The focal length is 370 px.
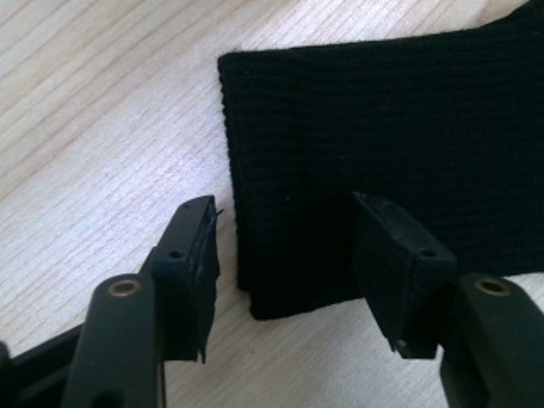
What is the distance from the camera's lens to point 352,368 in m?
0.12

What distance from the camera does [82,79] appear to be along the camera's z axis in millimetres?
114

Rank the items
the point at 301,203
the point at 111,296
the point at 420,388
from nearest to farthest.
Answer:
the point at 111,296 → the point at 301,203 → the point at 420,388

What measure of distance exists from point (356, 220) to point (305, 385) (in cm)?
5.8

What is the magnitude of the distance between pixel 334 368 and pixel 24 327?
9.8 centimetres

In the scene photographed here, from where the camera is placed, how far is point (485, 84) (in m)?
0.12

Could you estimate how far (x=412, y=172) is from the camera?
0.373 ft

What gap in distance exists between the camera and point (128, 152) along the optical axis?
0.376ft

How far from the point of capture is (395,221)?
0.269 ft

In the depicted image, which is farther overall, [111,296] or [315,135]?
[315,135]

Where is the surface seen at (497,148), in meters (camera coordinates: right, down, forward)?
(0.072, -0.018, 0.123)

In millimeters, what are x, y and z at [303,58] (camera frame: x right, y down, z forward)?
(9, -45, 114)

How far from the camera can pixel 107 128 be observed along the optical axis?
11.4 cm

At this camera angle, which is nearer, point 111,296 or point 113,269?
point 111,296

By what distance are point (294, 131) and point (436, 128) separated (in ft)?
0.17

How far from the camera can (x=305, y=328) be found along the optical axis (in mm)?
117

